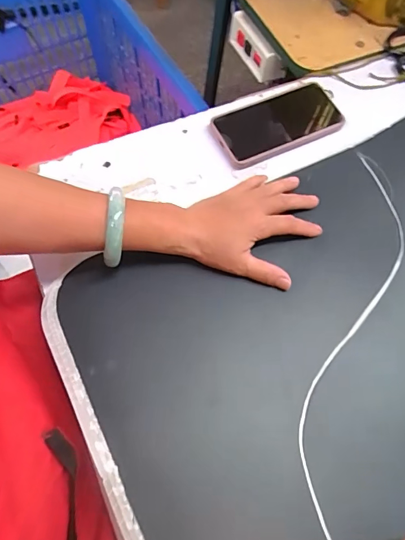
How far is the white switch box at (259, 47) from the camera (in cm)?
65.5
